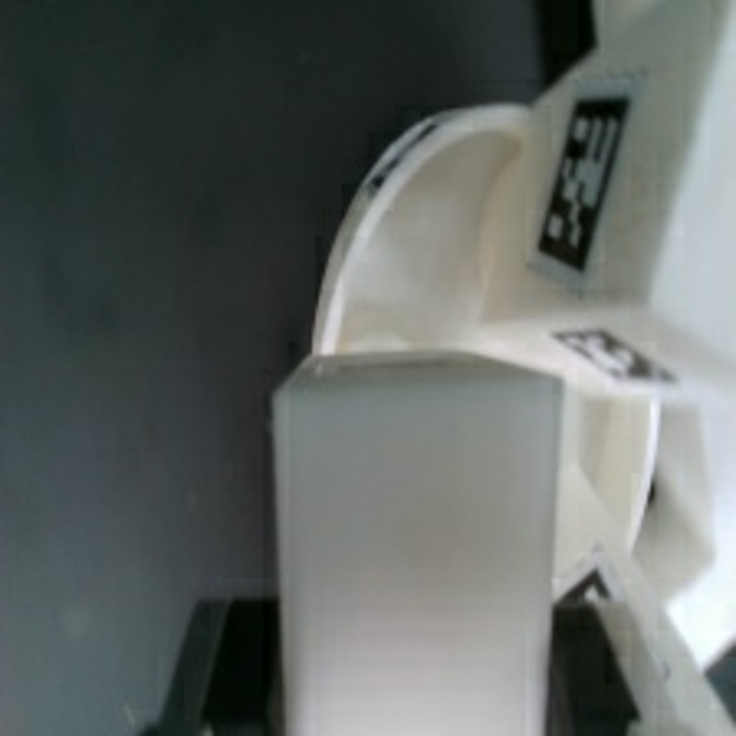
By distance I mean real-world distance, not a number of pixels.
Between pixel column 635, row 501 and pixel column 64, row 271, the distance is 17.9cm.
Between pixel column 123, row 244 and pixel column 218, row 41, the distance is 4.4cm.
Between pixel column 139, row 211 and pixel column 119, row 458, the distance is 4.4cm.
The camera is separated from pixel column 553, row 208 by 11.9cm.
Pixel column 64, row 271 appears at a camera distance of 15.3cm.
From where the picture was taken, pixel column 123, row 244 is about 15.4cm away.
